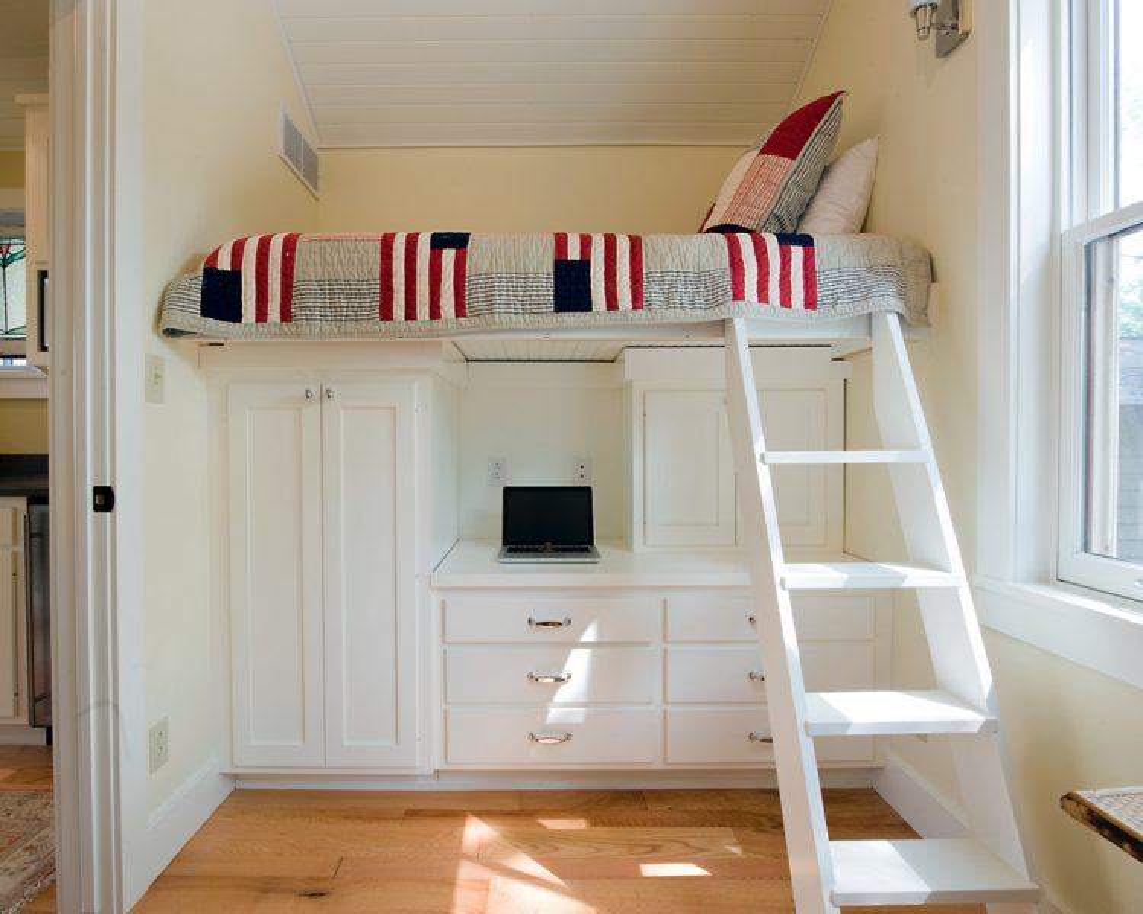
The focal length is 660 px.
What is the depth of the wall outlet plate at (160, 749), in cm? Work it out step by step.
Edge pixels: (159, 720), (159, 769)
Actual size ≈ 12.0 cm
Size in the image = 769 - 720 = 49 px
Depth = focal length * actual size / size in the image = 660 * 12.0 / 49 = 161.6 cm
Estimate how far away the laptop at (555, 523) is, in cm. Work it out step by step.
Edge pixels: (501, 523), (594, 523)
Actual size ≈ 33.0 cm
Size in the image = 594 - 501 = 93 px
Depth = focal length * actual size / size in the image = 660 * 33.0 / 93 = 234.2 cm
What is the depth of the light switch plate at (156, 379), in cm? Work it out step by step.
Edge pixels: (155, 354), (154, 403)
Actual size ≈ 12.1 cm
Size in the image = sqrt((155 - 154)^2 + (403 - 354)^2) = 49 px
Depth = focal length * actual size / size in the image = 660 * 12.1 / 49 = 163.0 cm
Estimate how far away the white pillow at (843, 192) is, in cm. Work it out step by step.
Edge pixels: (873, 136), (826, 235)
Actual size ≈ 31.9 cm
Size in the image = sqrt((873 - 826)^2 + (235 - 136)^2) = 110 px
Depth = focal length * actual size / size in the image = 660 * 31.9 / 110 = 191.4 cm
